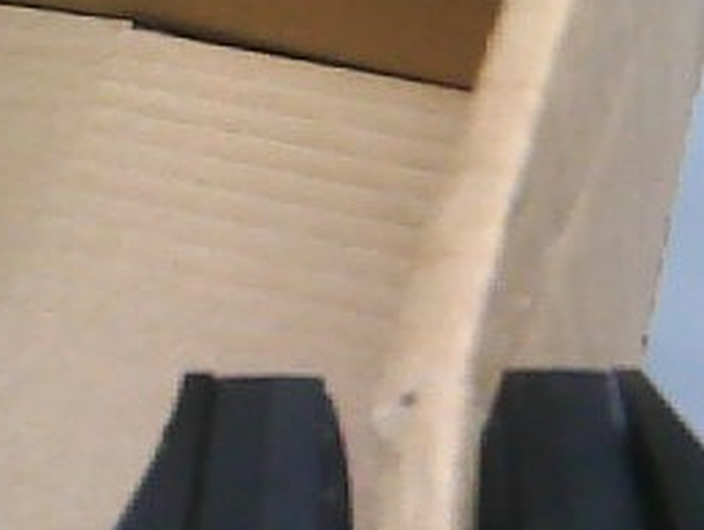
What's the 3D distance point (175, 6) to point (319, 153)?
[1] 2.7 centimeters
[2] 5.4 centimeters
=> [2]
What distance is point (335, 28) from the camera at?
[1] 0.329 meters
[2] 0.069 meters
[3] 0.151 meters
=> [1]
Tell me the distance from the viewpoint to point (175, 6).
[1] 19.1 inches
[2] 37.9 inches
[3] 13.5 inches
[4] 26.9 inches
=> [3]
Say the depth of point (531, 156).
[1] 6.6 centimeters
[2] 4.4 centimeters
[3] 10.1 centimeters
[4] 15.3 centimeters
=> [3]
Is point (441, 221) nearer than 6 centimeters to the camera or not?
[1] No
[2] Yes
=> [1]
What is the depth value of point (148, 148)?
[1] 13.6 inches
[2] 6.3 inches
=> [1]
